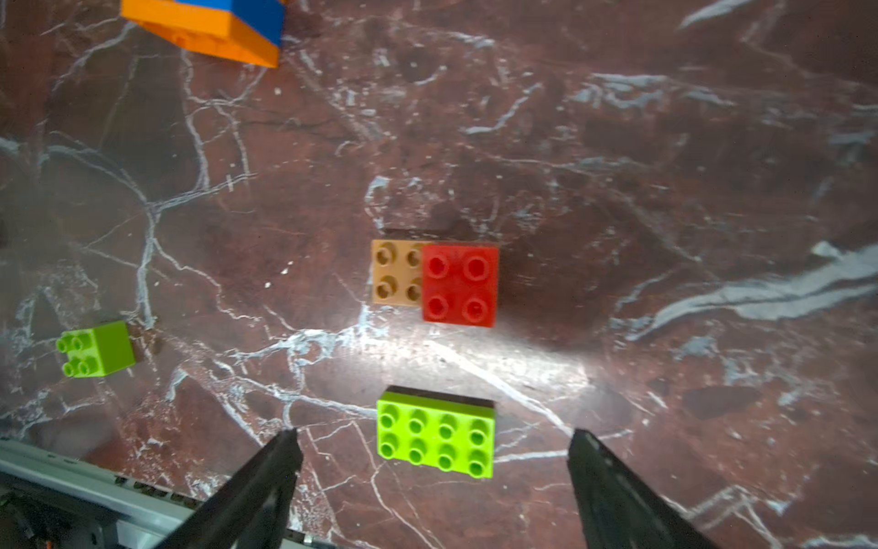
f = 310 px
Q1. Forward distance along the gripper's axis, fingertips to the long green brick located at (437, 440)? (Unit: centimeters) A rough figure will do.
A1. 5 cm

Q2. Would the gripper still be short of the tan brick located at (392, 271) after advancing 10 cm in the direction it points? (Y/N)
A2. N

Q3. How far left or right should I steer the arm to line up with the small green brick located at (95, 348)? (Unit: centimeters) A rough figure will do.
A3. Left 23 cm

Q4. Within 3 cm, is the end effector aimed at the long green brick located at (437, 440)? (Y/N)
A4. N

Q5. How far in front of the end effector tip, along its axis, is the small green brick located at (95, 348)? (Unit: centimeters) A rough figure will do.
A5. 10 cm

Q6. Compute the displacement from the fingertips to the red brick located at (459, 284) in the end-effector frame. (Unit: centimeters) A rough figure will do.
A6. Right 1 cm, up 2 cm, forward 5 cm

